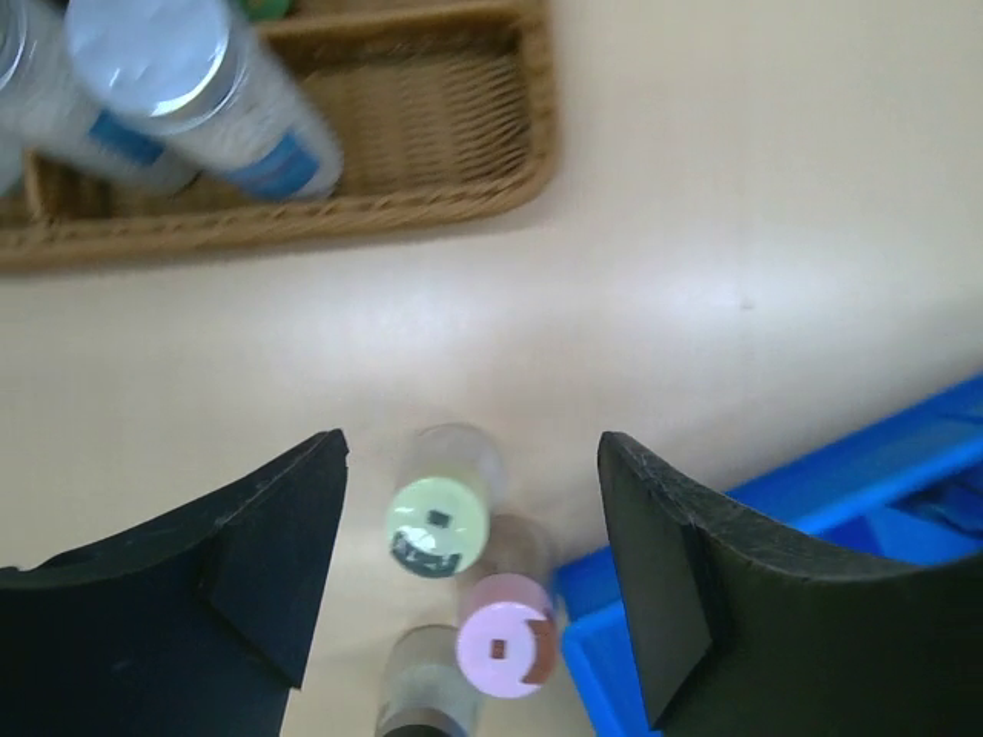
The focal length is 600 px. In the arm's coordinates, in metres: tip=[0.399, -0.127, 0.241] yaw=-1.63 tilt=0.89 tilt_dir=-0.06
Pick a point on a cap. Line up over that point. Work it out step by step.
Cap: at (507, 636)
Going straight down, the gripper lands at: (486, 402)
Offset right in the picture ≈ 0.010 m
Offset up in the picture ≈ -0.103 m
Picture right, in the arm's axes = (cos(yaw), sin(yaw)) = (cos(-1.63), sin(-1.63)) = (-0.059, -0.998)
Picture up, in the arm's axes = (-sin(yaw), cos(yaw)) = (0.998, -0.059)
Move = offset right × picture right + offset up × picture up = 0.010 × (-0.059, -0.998) + (-0.103) × (0.998, -0.059) = (-0.103, -0.004) m
Goal = tip + move = (0.399, -0.127) + (-0.103, -0.004) = (0.296, -0.131) m
Distance to move = √((-0.103)² + (-0.004)²) = 0.103 m
Lined up before the move (within 0.02 m)? 0.103 ≥ 0.02, so no
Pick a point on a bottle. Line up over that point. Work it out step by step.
Bottle: at (182, 68)
Going straight down, the gripper lands at: (486, 402)
Offset right in the picture ≈ -0.104 m
Offset up in the picture ≈ 0.125 m
Picture right, in the arm's axes = (cos(yaw), sin(yaw)) = (cos(-1.63), sin(-1.63)) = (-0.059, -0.998)
Picture up, in the arm's axes = (-sin(yaw), cos(yaw)) = (0.998, -0.059)
Move = offset right × picture right + offset up × picture up = -0.104 × (-0.059, -0.998) + 0.125 × (0.998, -0.059) = (0.131, 0.096) m
Goal = tip + move = (0.399, -0.127) + (0.131, 0.096) = (0.530, -0.031) m
Distance to move = √(0.131² + 0.096²) = 0.162 m
Lined up before the move (within 0.02 m)? 0.162 ≥ 0.02, so no
